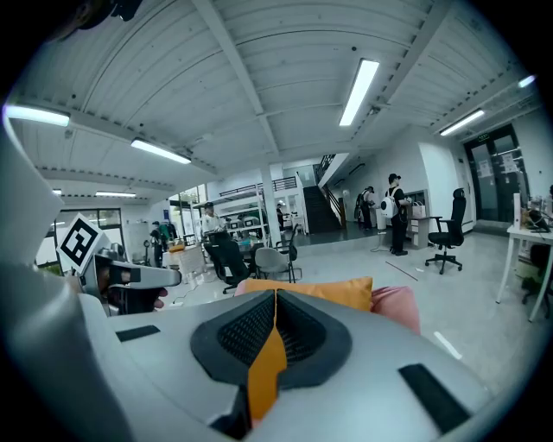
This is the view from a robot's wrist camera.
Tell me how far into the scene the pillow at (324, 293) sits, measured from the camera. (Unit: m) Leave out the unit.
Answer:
0.309
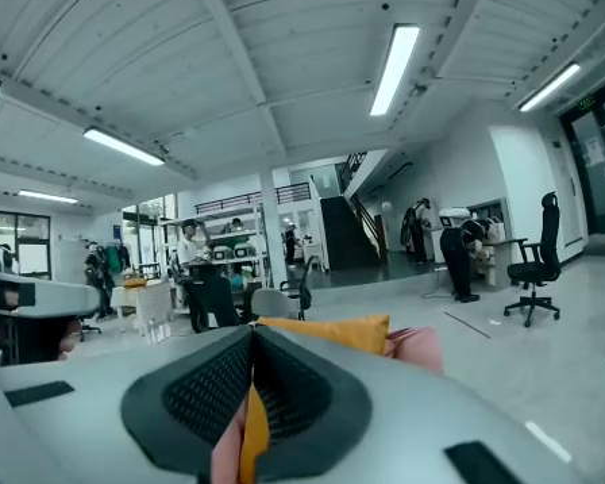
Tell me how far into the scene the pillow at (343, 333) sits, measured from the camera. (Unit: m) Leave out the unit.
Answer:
0.538
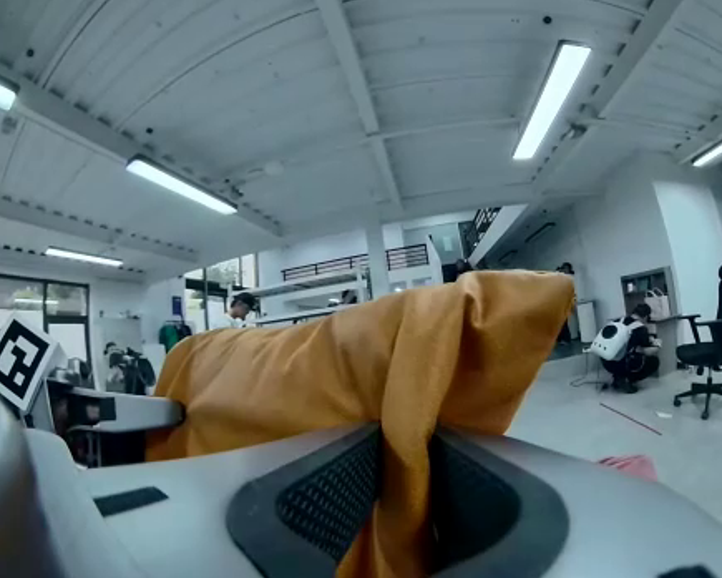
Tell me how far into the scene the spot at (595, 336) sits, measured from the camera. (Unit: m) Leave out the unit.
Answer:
3.014
